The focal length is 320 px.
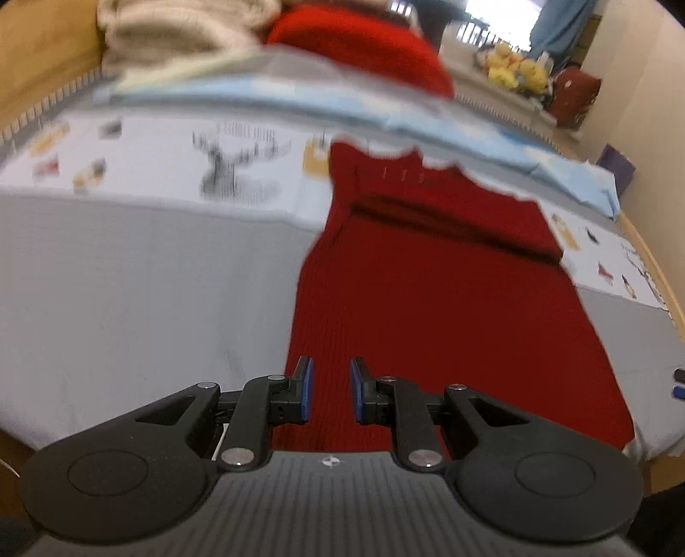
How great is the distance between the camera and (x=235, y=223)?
1.266 feet

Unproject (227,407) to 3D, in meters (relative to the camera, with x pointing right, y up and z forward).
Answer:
(-0.033, -0.037, 0.090)

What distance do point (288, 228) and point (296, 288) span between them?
9.6 cm

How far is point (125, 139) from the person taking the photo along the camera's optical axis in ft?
1.52

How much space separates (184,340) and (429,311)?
0.26 meters

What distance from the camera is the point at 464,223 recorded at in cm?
45.4

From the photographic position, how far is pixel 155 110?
1.816ft

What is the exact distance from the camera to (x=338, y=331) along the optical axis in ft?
1.02

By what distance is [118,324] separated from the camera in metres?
0.27

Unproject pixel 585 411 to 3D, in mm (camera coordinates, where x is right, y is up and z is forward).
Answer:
(342, -169, 310)

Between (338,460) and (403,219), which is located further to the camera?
(403,219)

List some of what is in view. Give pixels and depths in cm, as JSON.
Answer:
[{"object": "white printed sheet", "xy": [171, 171], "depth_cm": 42.7}, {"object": "bed", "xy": [128, 279], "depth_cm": 29.9}, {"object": "red knit garment", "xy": [450, 300], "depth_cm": 37.1}]

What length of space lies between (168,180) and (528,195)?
31.57 inches

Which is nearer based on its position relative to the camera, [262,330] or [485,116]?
[262,330]

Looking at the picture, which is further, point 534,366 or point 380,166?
point 380,166

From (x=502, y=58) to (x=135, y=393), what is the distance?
1.85 meters

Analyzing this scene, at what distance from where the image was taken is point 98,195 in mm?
364

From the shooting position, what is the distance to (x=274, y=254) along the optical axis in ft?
1.21
